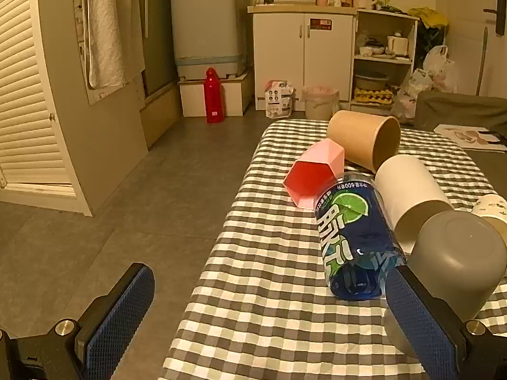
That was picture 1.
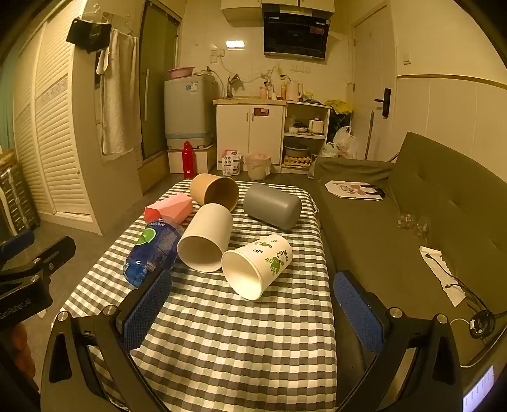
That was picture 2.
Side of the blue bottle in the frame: left.
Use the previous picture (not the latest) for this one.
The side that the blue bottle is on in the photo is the right.
